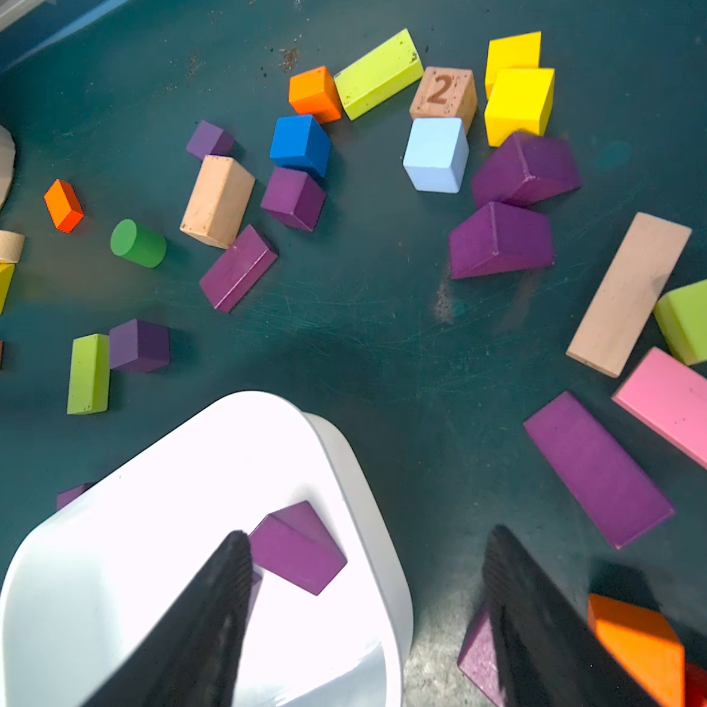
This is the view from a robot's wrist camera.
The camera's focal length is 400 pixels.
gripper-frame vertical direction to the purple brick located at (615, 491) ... down
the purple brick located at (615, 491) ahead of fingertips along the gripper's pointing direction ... 0.068 metres
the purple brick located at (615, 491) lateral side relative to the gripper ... right
